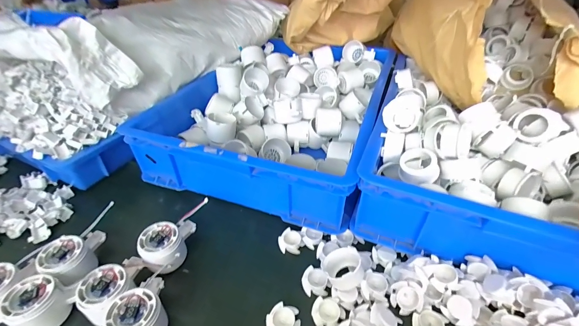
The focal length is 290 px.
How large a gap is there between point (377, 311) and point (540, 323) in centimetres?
18.0

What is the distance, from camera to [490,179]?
0.41 meters

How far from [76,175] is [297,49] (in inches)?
23.67

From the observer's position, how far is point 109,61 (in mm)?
545

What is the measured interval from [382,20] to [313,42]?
0.797 ft

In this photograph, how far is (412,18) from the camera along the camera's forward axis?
2.181 feet

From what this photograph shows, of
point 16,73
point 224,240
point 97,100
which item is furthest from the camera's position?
point 16,73

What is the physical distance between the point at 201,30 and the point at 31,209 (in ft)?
1.63

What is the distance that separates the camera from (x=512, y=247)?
0.38m

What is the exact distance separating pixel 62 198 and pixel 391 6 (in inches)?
38.38

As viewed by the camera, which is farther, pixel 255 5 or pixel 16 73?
pixel 255 5

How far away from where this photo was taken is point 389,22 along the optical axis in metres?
0.90

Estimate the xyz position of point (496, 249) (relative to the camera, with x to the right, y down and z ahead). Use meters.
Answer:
(0.274, 0.114, 0.385)

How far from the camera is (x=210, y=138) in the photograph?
603 mm

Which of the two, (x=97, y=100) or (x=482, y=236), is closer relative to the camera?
(x=482, y=236)

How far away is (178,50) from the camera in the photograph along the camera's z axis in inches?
25.12

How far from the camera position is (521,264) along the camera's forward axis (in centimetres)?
38.4

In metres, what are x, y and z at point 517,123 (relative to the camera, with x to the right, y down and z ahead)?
(0.345, -0.059, 0.441)

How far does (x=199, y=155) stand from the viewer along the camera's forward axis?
1.514 feet

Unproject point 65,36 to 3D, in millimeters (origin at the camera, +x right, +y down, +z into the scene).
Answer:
(-404, -229, 524)

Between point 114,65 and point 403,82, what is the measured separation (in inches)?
22.46

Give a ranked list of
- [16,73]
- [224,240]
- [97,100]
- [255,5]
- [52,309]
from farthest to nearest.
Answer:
[255,5] > [16,73] > [97,100] > [224,240] > [52,309]

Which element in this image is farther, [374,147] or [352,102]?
[352,102]
